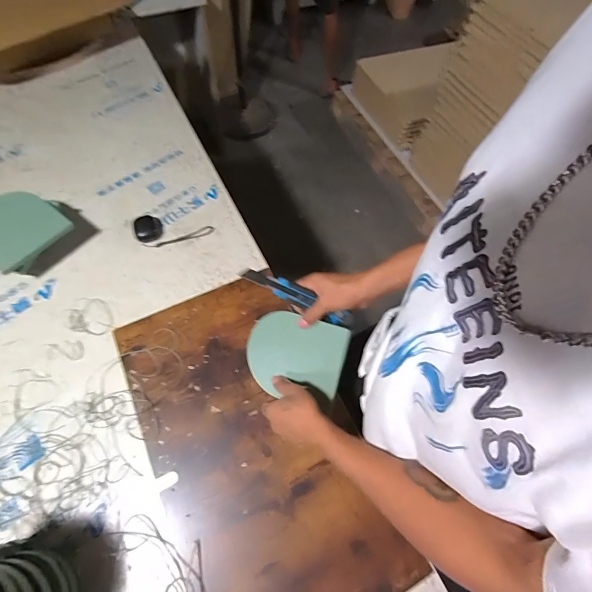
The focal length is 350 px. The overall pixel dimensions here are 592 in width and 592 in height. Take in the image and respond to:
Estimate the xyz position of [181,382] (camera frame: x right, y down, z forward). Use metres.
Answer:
(-0.201, 0.152, 0.609)

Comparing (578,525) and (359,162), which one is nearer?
(578,525)

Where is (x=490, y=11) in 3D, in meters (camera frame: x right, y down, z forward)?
(0.740, -1.083, 1.317)

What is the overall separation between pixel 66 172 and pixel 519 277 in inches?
37.91

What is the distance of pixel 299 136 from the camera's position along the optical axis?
86.64 inches

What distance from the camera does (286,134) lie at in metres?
2.242

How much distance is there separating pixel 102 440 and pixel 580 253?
654mm

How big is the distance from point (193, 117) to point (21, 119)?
4.103 feet

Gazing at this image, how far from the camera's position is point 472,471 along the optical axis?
25.7cm

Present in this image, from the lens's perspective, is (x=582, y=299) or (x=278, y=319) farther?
(x=278, y=319)

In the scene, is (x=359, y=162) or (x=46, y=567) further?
(x=359, y=162)

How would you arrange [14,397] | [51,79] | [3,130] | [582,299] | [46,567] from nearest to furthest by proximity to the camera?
[582,299], [46,567], [14,397], [3,130], [51,79]

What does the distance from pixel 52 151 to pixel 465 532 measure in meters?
1.116

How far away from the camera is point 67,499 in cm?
52.2

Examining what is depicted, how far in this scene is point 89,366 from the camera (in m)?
0.613

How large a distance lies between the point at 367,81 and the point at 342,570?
232.0cm

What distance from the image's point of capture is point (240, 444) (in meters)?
0.570

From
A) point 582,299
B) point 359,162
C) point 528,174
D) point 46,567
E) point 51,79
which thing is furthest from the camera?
point 359,162

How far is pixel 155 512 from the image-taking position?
525 millimetres

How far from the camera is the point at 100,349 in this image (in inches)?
24.80

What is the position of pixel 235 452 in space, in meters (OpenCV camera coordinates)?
(-0.099, 0.256, 0.566)

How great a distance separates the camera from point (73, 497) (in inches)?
20.67

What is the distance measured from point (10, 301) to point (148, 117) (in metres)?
0.595
